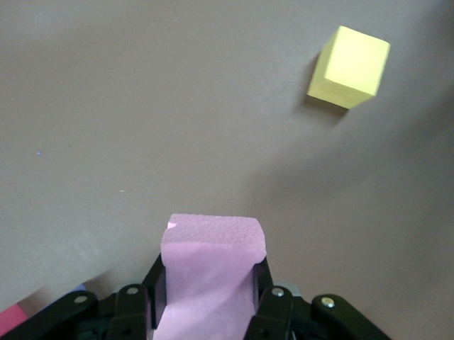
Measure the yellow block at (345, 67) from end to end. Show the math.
True size ≈ 7.6 cm
Edges: (318, 58), (380, 79)
Size in pixels = √((380 − 318)² + (79 − 58)²) = 65 px
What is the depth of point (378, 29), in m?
0.354
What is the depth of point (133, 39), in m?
0.345
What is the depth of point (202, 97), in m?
0.348
